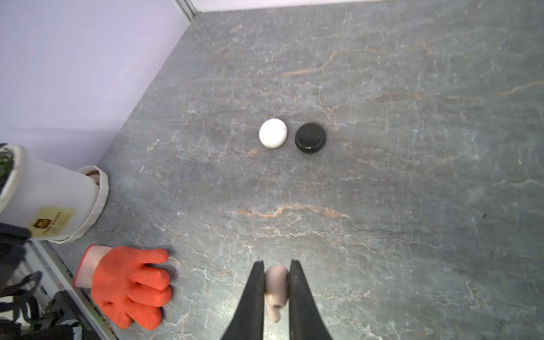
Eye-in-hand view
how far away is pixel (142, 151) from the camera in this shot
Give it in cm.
44.9 cm

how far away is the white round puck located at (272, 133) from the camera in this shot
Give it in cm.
32.3 cm

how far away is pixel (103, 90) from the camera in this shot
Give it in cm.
50.2 cm

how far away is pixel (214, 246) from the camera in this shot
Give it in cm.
30.4 cm

